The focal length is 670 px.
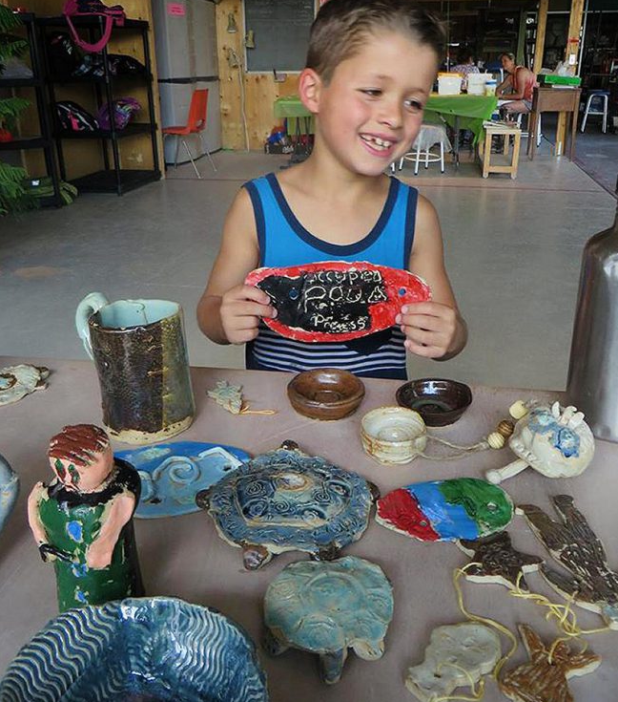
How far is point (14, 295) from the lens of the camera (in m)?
3.42

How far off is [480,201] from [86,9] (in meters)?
3.41

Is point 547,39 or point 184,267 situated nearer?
point 184,267

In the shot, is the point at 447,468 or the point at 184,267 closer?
the point at 447,468

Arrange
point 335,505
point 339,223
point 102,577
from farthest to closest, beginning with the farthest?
point 339,223 > point 335,505 > point 102,577

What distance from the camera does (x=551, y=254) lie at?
4.06 m

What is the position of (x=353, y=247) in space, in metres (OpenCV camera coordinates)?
(0.09, -0.20, 1.30)

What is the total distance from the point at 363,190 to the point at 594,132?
10725 mm

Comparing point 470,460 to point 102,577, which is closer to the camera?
point 102,577

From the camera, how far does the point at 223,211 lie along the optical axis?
16.7ft

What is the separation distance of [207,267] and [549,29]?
15314 millimetres

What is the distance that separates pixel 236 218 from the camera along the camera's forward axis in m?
1.34

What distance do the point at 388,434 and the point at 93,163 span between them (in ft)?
21.4

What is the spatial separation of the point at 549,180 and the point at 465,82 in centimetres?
160

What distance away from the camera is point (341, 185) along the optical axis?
1298mm

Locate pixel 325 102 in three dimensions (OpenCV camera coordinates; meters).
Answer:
(0.03, -0.42, 1.14)

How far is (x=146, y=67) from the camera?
6082 mm

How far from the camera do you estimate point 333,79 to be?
1.11 m

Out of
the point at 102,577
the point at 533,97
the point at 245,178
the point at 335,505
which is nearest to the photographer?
the point at 102,577

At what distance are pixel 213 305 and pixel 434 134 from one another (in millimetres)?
5925

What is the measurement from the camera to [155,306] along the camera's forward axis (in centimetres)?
94

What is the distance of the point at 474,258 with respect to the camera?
3.97m

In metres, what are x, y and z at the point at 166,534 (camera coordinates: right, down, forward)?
(-0.15, 0.19, 0.70)
